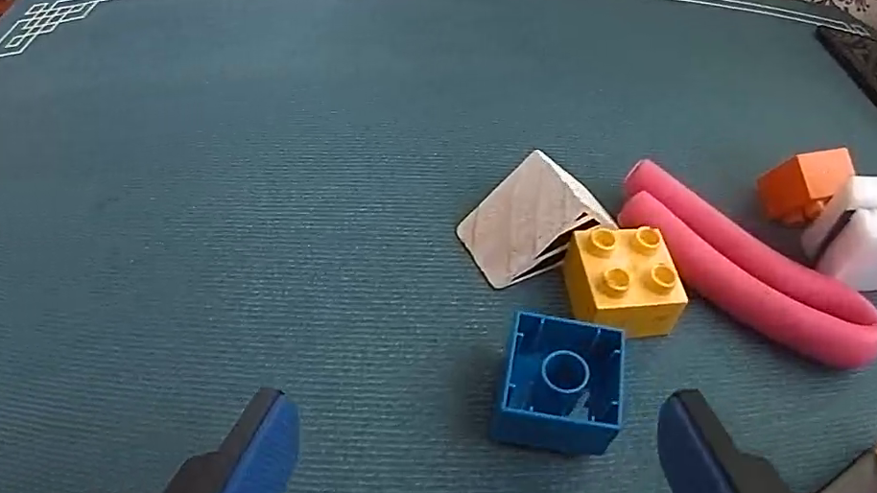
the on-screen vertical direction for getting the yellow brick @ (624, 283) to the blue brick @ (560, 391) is down
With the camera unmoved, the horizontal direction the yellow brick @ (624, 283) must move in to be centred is left.
